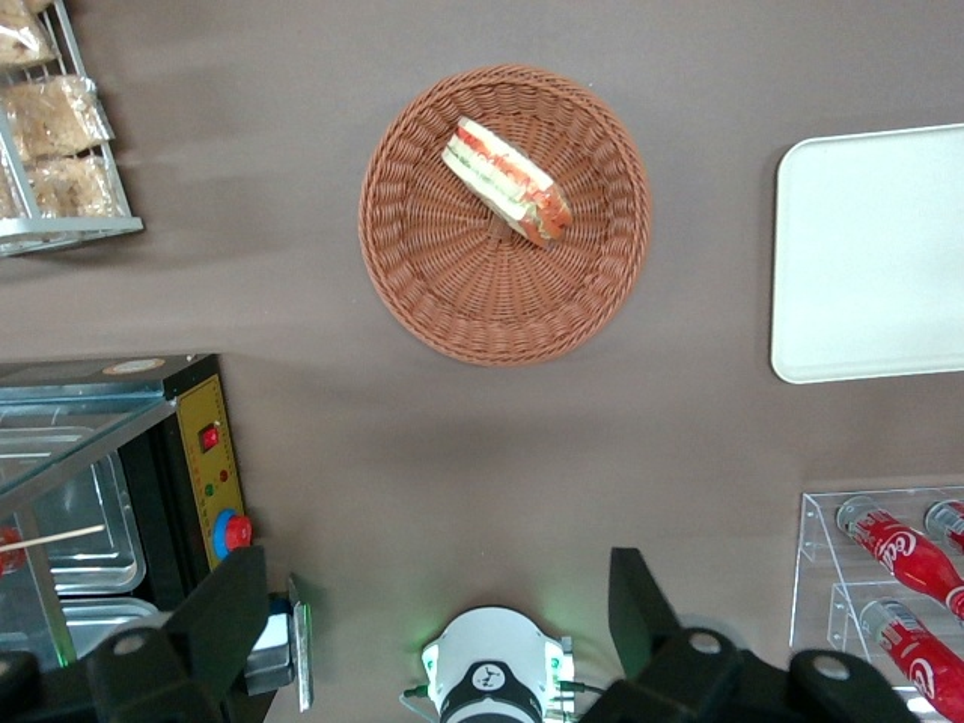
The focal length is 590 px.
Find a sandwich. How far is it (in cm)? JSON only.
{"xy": [509, 181], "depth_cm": 51.9}
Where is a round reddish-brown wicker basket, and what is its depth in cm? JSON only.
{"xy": [452, 286], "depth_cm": 64.6}
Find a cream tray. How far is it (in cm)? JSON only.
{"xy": [874, 255], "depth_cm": 63.6}
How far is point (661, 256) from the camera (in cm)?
64.5
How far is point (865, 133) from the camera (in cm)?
60.4
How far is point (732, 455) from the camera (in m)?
0.705
